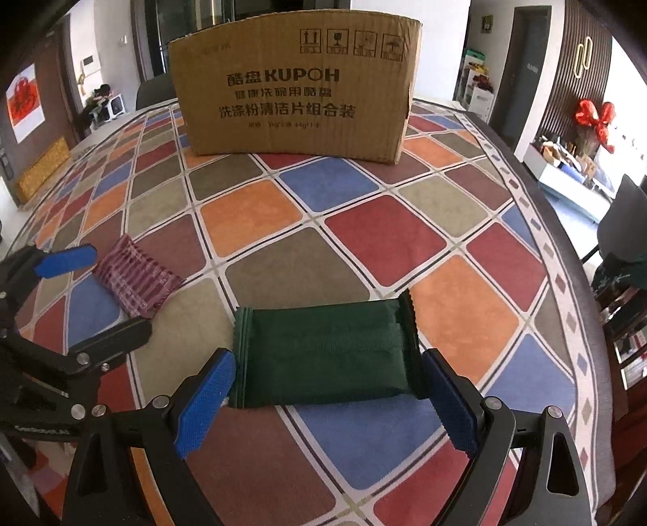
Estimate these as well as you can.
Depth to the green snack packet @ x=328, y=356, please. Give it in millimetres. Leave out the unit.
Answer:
109
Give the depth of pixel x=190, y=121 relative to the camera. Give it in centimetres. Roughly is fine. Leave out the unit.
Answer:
20
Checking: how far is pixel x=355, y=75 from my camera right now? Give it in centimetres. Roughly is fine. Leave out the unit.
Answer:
15
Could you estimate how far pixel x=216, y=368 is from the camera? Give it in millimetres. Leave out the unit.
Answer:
91
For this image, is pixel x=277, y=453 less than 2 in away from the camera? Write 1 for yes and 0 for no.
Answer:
0
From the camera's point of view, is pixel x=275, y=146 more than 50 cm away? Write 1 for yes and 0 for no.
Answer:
0
